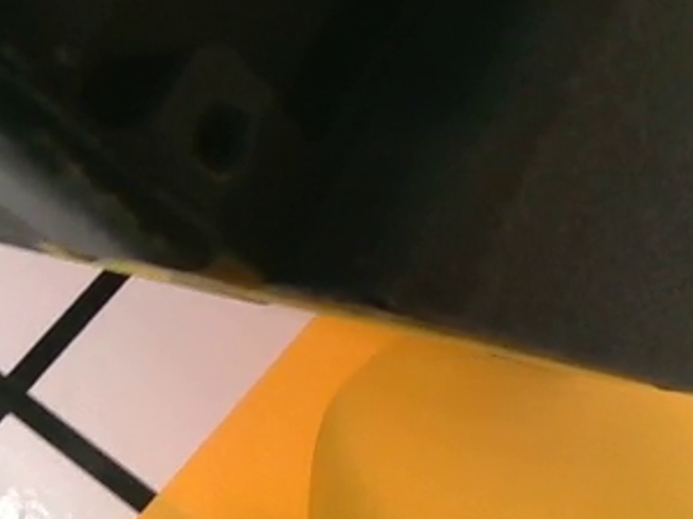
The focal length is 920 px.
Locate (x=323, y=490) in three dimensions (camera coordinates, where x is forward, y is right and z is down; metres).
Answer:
(0.134, -0.003, 0.034)

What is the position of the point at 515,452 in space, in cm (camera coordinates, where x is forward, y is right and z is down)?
(13.9, 2.6, 3.0)

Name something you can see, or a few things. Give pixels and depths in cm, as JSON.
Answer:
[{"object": "sheet", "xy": [599, 517], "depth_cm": 13.7}]

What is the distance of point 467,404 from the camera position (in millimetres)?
141

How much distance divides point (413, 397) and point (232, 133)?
10.4 cm

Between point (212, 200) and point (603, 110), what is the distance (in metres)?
0.023

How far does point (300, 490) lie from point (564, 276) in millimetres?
90

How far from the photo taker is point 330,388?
0.461ft

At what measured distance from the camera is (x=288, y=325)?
14.3cm

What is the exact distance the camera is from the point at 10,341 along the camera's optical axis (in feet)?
0.441

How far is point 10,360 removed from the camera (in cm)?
13.3

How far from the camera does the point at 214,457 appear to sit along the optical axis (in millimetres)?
133

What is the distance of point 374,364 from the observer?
0.142m

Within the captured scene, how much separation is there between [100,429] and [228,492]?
21 millimetres

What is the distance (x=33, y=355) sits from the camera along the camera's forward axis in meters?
0.134
